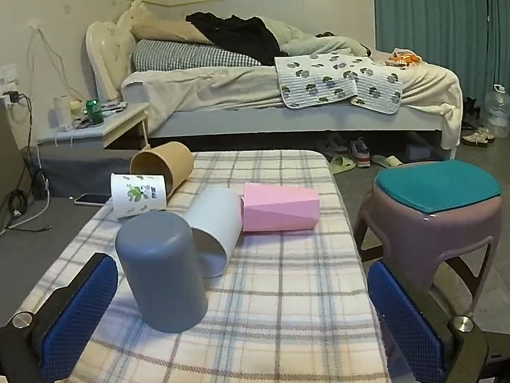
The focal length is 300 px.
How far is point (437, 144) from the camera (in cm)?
164.7
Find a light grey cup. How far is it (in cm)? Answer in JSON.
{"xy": [216, 227], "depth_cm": 30.9}
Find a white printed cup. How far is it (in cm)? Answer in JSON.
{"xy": [138, 196], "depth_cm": 42.3}
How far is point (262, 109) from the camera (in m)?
1.527
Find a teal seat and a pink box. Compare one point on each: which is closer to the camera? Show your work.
Teal seat: pixel (435, 203), depth ≈ 48.4 cm
Pink box: pixel (278, 213), depth ≈ 36.4 cm
Comparison: 36.4 < 48.4
Closer: pink box
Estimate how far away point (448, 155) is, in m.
1.536
